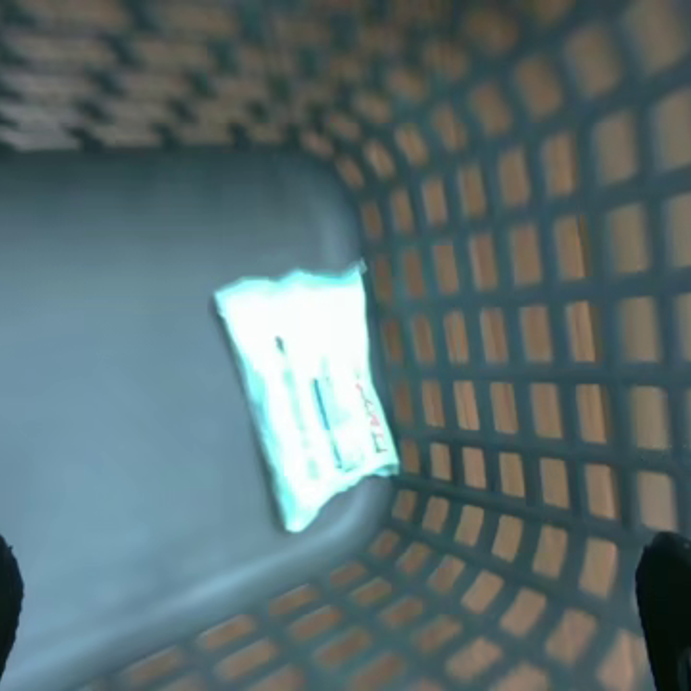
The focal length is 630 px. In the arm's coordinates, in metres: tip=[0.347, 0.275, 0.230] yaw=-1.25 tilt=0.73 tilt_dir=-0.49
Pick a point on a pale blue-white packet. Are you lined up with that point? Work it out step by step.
Pale blue-white packet: pixel (308, 392)
Spot straight below the gripper: (68, 428)
Error right in the image ≈ 0.115 m
Error up in the image ≈ 0.014 m
Image right, in the arm's axes = (cos(yaw), sin(yaw)) = (cos(-1.25), sin(-1.25)) = (0.315, -0.949)
Image up, in the arm's axes = (-sin(yaw), cos(yaw)) = (0.949, 0.315)
Move = error right × image right + error up × image up = 0.115 × (0.315, -0.949) + 0.014 × (0.949, 0.315) = (0.050, -0.105) m
New position = tip + move = (0.347, 0.275) + (0.050, -0.105) = (0.397, 0.170) m
Length of the move = √(0.050² + (-0.105)²) = 0.116 m
Lined up (within 0.02 m)? 0.116 ≥ 0.02, so no
